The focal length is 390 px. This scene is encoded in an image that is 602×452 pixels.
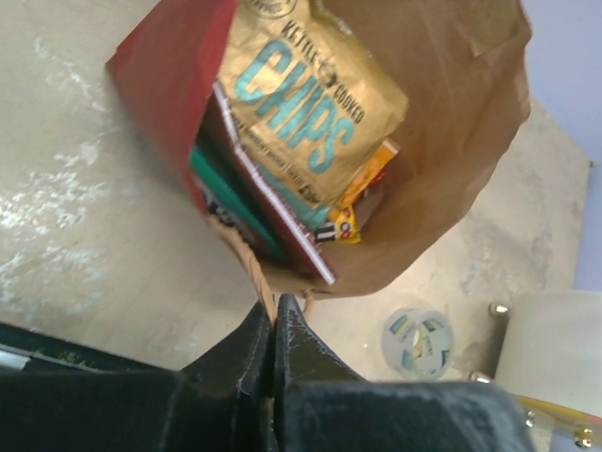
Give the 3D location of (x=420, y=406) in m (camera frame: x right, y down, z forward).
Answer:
(0.010, 0.015, 0.031)

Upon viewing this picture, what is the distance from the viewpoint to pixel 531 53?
744 mm

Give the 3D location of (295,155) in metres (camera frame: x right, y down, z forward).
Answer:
(-0.004, -0.058, 0.322)

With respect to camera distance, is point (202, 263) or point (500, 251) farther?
point (500, 251)

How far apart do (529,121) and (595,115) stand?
16.9 cm

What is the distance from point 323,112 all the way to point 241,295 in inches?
8.76

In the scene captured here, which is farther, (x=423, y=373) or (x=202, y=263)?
(x=423, y=373)

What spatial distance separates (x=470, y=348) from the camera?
0.641m

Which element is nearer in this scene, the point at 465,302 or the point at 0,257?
the point at 0,257

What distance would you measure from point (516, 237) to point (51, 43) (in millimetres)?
767

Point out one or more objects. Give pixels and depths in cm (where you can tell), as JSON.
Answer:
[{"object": "orange packet", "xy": [376, 170]}, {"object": "small tape roll", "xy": [421, 341], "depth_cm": 56.4}]

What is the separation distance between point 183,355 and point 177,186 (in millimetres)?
175

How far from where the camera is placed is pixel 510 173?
0.743 metres

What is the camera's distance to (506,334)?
64.9cm

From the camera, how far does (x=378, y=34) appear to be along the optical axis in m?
0.370

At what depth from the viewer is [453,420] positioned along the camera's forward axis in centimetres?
3.0

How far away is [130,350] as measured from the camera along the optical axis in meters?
0.371

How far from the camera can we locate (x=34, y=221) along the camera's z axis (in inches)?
13.35
